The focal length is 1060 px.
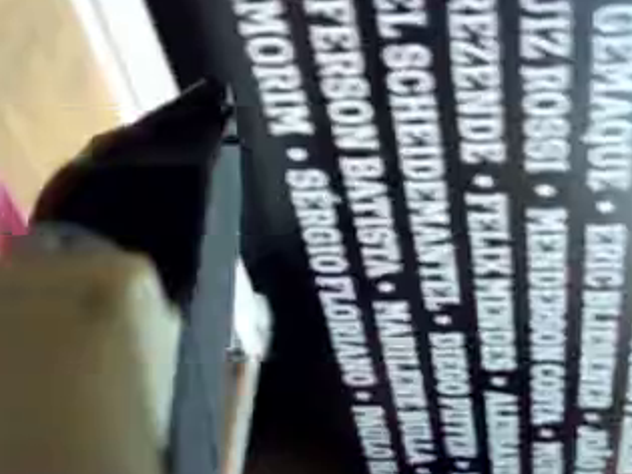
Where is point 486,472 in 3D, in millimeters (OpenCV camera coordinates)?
(188, 259, 1165)

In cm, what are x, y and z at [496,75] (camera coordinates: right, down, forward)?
(11.7, -10.5, 67.7)

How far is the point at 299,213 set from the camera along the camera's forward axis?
821mm

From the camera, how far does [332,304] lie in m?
0.919

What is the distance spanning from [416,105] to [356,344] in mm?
324

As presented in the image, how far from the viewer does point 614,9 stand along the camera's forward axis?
0.623 m

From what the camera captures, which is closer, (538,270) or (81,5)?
(81,5)

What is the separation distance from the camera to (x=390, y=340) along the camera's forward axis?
959 mm

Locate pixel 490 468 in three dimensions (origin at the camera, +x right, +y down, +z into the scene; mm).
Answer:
(191, 253, 1155)

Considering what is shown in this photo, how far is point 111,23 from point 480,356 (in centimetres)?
52.2

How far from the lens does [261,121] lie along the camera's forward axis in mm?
739

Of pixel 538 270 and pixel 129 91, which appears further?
pixel 538 270

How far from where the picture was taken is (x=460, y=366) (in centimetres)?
98.5

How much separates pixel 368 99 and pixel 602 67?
156 millimetres

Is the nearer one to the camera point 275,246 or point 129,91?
point 129,91

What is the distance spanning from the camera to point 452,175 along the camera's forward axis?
0.764 m

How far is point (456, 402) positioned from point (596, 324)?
194mm

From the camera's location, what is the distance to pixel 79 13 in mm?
559

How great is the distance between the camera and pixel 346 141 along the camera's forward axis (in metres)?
0.746

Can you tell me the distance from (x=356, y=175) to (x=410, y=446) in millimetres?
449

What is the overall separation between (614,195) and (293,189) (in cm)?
23.8
